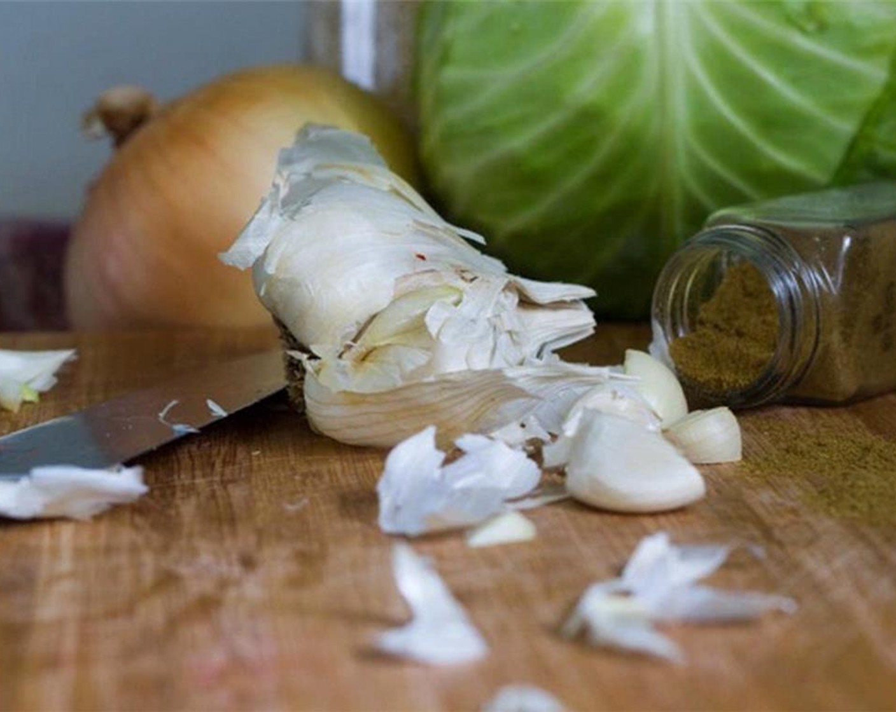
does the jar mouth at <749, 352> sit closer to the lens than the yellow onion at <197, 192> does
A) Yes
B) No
A) Yes
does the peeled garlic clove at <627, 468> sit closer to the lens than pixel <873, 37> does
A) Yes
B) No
A) Yes
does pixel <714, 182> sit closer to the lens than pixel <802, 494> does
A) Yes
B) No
B) No
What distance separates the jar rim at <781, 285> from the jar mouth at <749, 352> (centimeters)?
1.7 cm
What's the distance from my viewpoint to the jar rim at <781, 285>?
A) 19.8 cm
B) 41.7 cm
B) 41.7 cm
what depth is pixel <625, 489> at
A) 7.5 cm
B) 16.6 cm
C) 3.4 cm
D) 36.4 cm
D) 36.4 cm
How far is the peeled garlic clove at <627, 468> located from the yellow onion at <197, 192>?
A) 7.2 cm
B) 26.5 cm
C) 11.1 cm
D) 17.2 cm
D) 17.2 cm
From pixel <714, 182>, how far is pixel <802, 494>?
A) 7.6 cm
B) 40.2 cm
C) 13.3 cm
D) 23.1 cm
C) 13.3 cm
